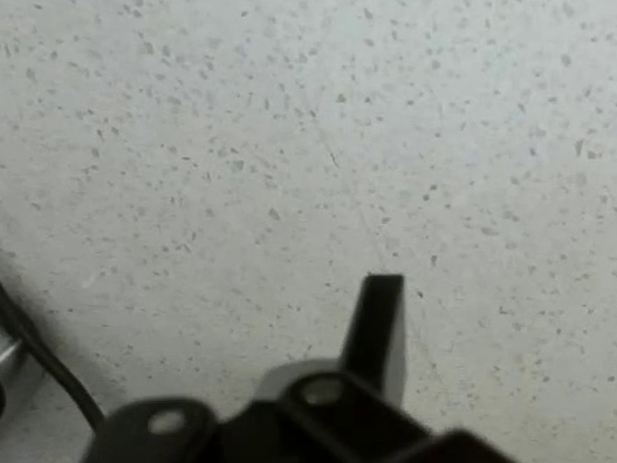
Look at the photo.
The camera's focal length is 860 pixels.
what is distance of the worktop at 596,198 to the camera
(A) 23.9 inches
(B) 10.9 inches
(B)
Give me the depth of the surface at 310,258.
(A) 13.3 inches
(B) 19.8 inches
(A)
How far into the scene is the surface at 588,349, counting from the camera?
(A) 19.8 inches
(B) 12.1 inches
(B)
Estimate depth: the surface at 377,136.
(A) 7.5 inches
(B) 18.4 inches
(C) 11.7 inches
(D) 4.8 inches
(C)
